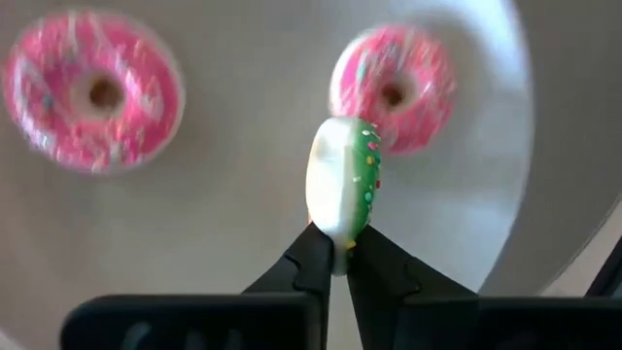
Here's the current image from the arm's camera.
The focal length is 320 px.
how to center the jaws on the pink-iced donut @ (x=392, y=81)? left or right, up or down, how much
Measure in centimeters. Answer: right 2.0, up 4.9
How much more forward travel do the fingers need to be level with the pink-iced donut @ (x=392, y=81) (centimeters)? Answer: 2.9
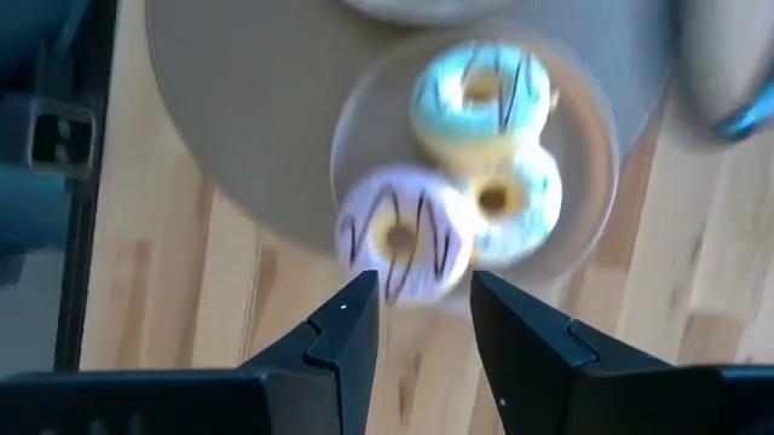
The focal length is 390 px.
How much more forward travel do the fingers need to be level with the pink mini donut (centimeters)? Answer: 12.3
